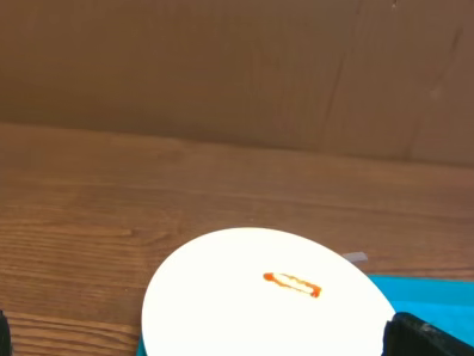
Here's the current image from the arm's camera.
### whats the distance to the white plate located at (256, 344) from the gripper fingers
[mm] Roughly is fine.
207

